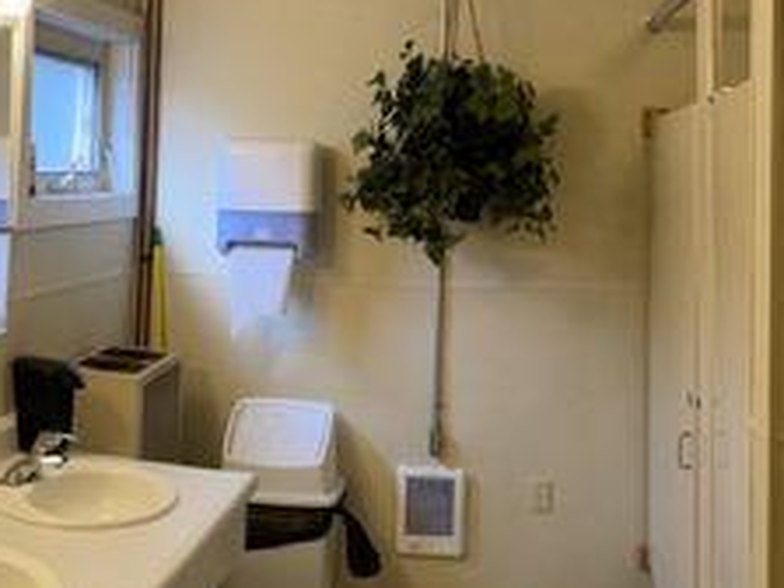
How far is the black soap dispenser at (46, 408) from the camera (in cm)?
299.4
